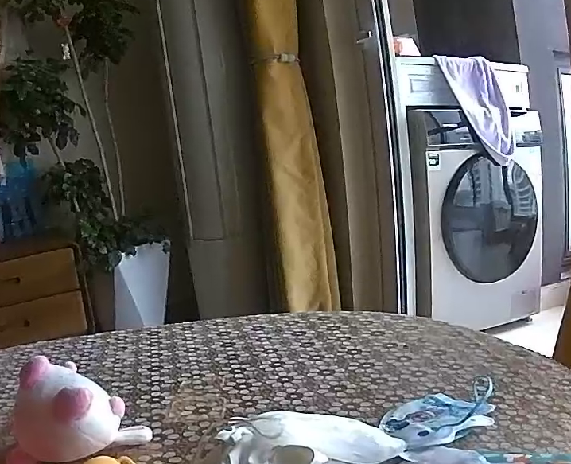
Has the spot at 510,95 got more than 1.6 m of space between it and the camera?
yes
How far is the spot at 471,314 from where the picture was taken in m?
2.07 m
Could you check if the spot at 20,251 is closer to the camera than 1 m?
no
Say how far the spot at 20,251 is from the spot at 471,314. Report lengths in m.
1.58 m
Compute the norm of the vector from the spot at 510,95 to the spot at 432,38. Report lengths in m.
0.60 m
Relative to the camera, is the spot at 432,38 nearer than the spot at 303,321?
no
